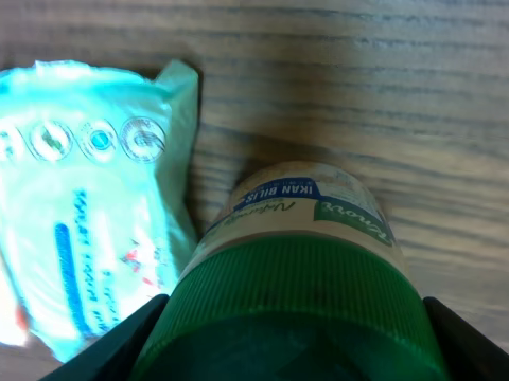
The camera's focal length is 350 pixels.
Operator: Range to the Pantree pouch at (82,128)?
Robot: 10.7 cm.
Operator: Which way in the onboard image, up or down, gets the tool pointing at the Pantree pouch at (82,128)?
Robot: Up.
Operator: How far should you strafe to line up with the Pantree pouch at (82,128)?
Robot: Left: 7.0 cm.
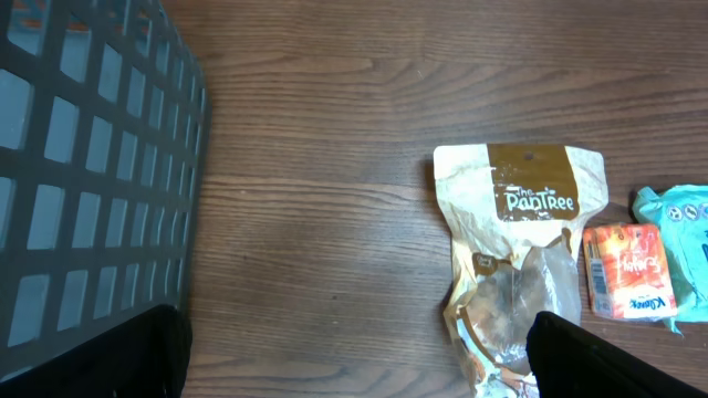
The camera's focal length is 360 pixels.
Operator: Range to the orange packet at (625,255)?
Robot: 29.1 cm.
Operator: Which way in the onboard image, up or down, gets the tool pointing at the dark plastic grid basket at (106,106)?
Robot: Up.
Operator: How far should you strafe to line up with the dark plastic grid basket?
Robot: Left: 12.2 cm.
